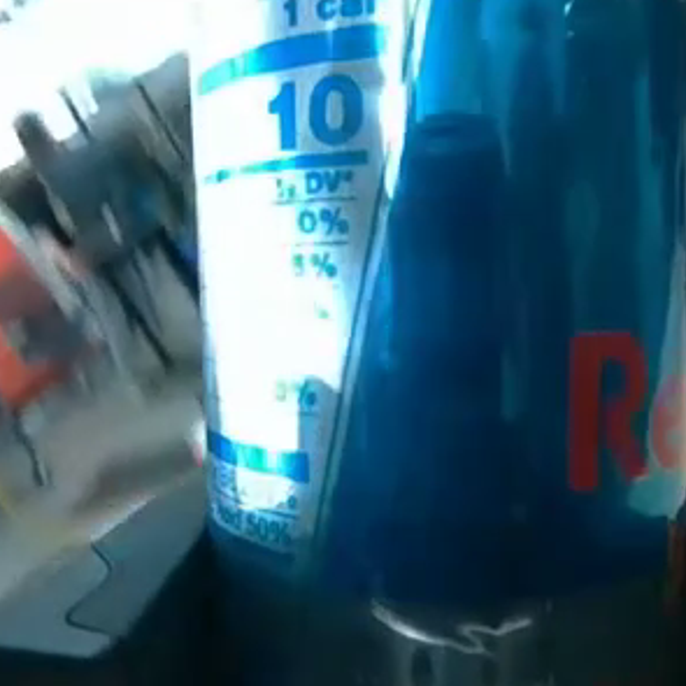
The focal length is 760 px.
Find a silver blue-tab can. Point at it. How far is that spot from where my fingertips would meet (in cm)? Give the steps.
Where the fingertips would meet: at (427, 485), depth ~ 11.0 cm
Silver blue-tab can: at (440, 68), depth ~ 6.3 cm
Ahead = object depth - fingertip depth = 6.3 - 11.0 = -4.7 cm
Right of the fingertips ~ -0.3 cm
Down from the fingertips ~ -4.3 cm
Distance = sqrt(ahead**2 + right**2 + down**2) = sqrt((-4.7)**2 + (-0.3)**2 + (-4.3)**2) = 6.4 cm
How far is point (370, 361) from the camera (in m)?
0.066
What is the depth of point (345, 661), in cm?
6.9
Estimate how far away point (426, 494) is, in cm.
6.6
